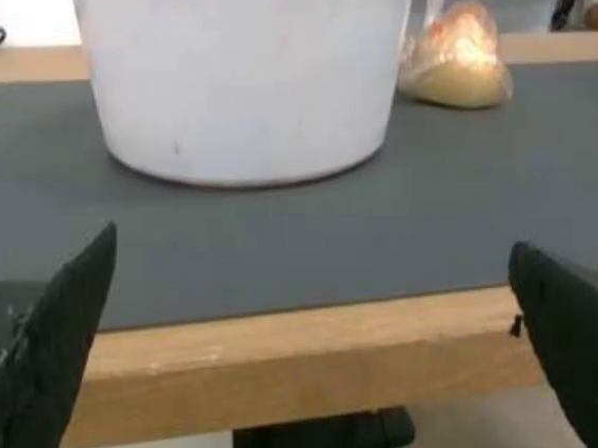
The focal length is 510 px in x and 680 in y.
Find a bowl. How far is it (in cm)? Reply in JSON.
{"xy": [240, 66], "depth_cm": 26.2}
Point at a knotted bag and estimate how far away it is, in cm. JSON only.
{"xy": [457, 60], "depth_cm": 42.0}
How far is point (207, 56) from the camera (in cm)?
26.1
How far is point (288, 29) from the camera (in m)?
0.257
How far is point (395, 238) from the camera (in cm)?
25.4
